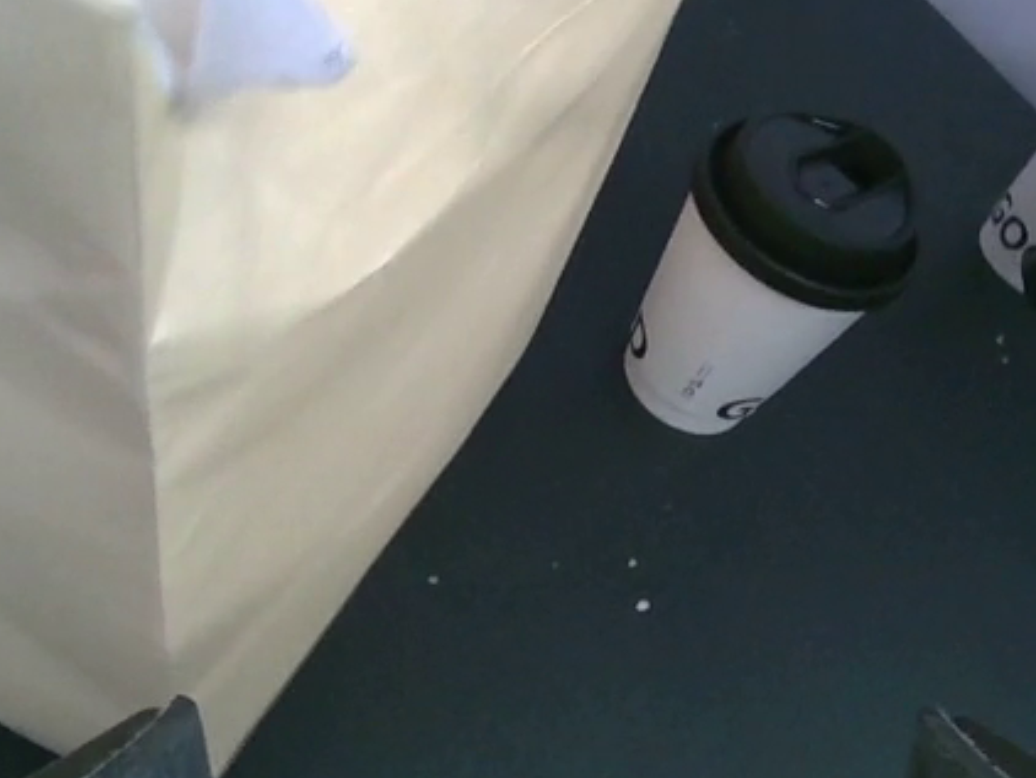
(1) To end up at the cream bag seen at (126, 359), should the black lid seen at (804, 195) be nudged left or right?
[A] left
[B] right
Solution: A
(2) If the black lid seen at (804, 195) stays put, does the cream bag seen at (126, 359) need a nudge closer to the camera or farther from the camera to meet it?
[A] farther
[B] closer
Solution: A
(3) Given a 2 inches finger opening, is the black lid seen at (804, 195) too wide?
[A] No
[B] Yes
Solution: B
(4) Where is the cream bag seen at (126, 359) vertically in the frame compared to the black lid seen at (804, 195), up or down?
[A] down
[B] up
Solution: A
